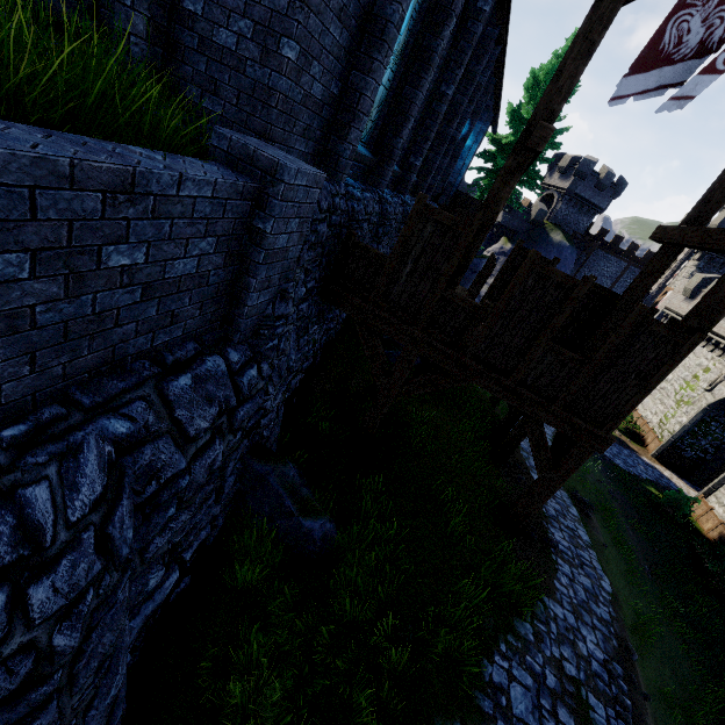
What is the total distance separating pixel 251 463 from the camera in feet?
18.7

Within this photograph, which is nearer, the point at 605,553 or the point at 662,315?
the point at 605,553

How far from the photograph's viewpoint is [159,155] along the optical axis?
313 cm

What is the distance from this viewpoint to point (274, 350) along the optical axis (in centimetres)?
545

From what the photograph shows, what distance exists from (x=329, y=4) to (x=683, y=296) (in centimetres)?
3759

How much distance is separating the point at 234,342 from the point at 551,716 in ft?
23.1

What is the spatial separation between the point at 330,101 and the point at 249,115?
166 centimetres

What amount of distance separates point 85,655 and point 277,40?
21.5 ft

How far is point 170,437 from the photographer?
3664mm

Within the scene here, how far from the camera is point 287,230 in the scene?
177 inches

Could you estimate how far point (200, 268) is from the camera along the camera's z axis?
3773 mm

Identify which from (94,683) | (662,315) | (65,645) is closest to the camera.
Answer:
(65,645)

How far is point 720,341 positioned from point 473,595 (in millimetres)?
29017

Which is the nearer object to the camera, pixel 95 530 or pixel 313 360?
pixel 95 530

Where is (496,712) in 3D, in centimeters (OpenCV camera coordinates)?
(183, 480, 507)

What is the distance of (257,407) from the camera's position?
5.28m

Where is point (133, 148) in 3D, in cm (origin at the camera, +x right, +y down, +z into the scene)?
(-182, -170, 295)

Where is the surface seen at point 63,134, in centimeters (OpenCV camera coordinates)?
(-200, -152, 248)

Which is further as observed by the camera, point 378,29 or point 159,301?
point 378,29

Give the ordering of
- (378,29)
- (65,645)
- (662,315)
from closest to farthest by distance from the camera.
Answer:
(65,645) → (378,29) → (662,315)

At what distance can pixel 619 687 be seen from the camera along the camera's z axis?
21.4 feet

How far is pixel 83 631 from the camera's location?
106 inches

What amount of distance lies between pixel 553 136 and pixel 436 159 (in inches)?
630
